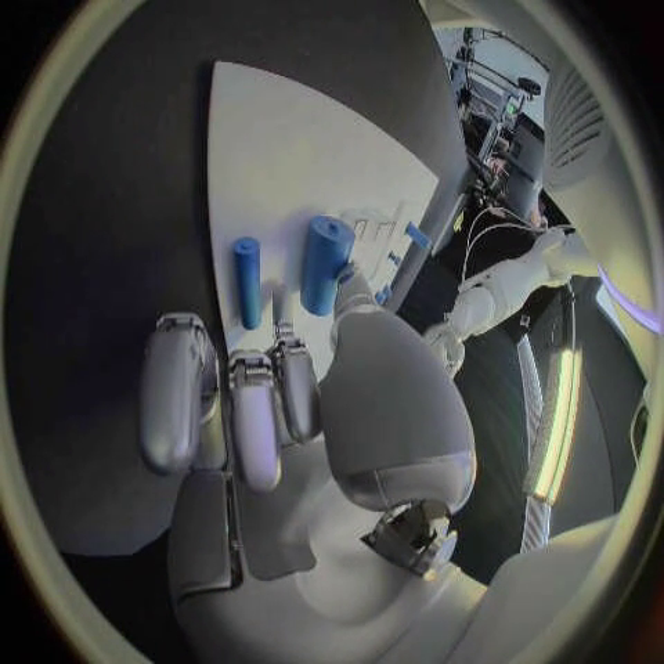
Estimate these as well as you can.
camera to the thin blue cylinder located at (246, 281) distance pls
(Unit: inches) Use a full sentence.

The depth of the thin blue cylinder located at (246, 281) is 3.7 inches.

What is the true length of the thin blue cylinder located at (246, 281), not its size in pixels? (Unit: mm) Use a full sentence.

At its longest, the thin blue cylinder located at (246, 281) measures roughly 47 millimeters.

